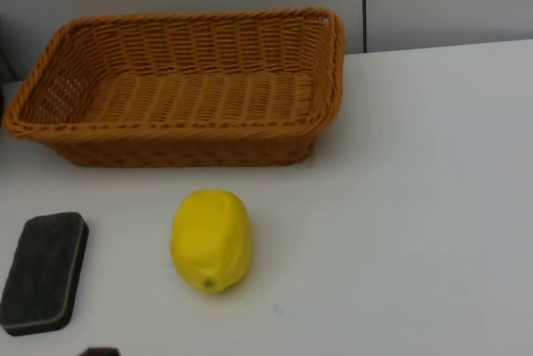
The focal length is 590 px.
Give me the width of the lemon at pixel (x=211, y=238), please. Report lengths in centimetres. 5.9 centimetres
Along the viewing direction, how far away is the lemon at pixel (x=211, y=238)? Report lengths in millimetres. 423 millimetres
